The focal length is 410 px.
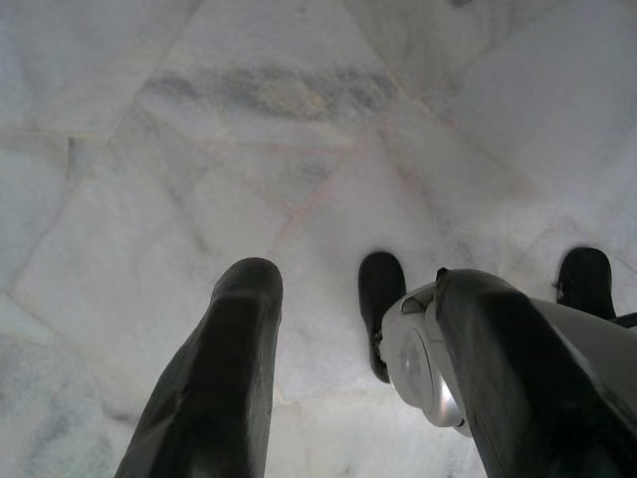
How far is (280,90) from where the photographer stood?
631 mm

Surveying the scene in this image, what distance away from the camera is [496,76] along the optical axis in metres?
0.615

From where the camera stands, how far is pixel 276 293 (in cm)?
9.0

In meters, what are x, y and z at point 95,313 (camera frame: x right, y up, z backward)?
(-0.372, -0.124, -0.660)

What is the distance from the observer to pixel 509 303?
3.00 inches

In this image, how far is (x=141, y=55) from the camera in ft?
2.099

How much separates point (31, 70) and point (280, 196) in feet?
1.490

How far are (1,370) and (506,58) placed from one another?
0.954 metres

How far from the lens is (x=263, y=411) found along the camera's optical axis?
72 mm

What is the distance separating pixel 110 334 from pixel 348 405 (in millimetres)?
404

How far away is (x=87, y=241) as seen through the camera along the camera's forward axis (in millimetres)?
658

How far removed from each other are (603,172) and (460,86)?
25.5 centimetres

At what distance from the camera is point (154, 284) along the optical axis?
0.654 metres

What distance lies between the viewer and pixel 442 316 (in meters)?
0.100

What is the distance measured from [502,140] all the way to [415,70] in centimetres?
17.1

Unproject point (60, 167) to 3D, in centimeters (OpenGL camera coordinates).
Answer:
(-42.7, 11.3, -65.6)

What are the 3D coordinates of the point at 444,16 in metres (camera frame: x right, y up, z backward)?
(0.186, 0.337, -0.615)

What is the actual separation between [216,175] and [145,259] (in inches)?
7.01
